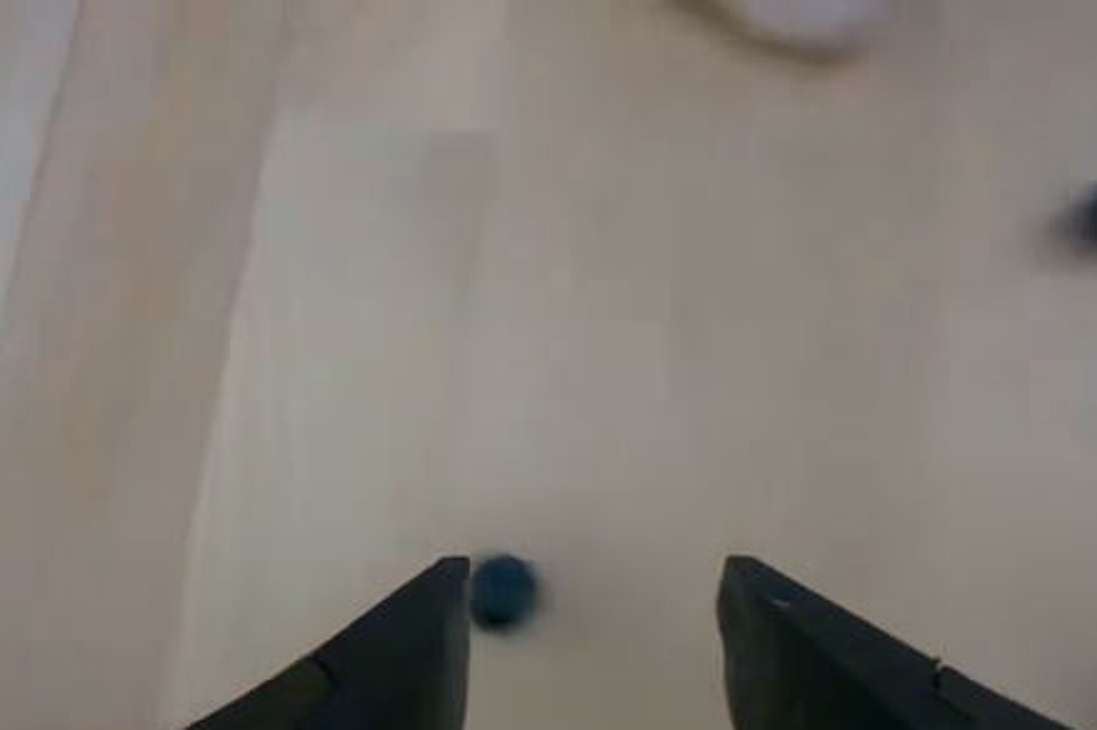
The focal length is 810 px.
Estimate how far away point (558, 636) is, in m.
0.15
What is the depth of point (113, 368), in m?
0.17
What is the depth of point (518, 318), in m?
0.17
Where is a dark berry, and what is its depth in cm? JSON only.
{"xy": [503, 593], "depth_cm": 15.5}
